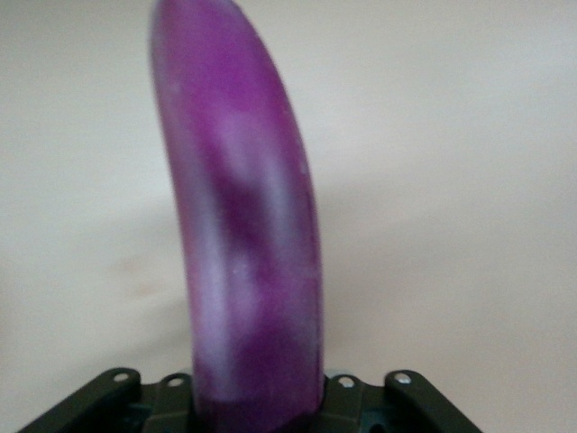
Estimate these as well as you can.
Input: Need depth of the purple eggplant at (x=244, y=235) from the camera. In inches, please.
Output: roughly 4.0 in
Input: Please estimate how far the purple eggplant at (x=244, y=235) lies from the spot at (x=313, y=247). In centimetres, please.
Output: roughly 2.3 cm
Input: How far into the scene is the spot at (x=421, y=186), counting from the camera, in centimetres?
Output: roughly 25.3 cm
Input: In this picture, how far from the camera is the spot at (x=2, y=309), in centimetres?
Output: roughly 23.1 cm
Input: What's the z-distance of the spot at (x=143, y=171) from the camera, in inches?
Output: roughly 9.1 in
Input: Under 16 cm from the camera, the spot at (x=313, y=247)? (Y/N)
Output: Y
